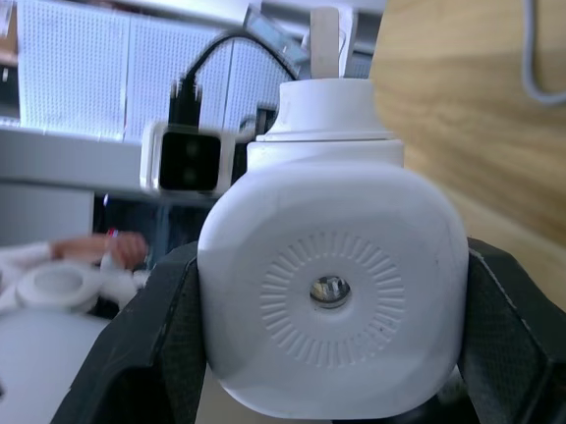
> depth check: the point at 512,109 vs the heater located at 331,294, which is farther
The point at 512,109 is farther.
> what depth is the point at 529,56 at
The depth is 30.1 centimetres.
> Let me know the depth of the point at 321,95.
It's roughly 7.9 centimetres from the lens.
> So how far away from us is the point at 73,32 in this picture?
About 124.7 centimetres.
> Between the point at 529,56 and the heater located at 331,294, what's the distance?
roughly 32.2 centimetres
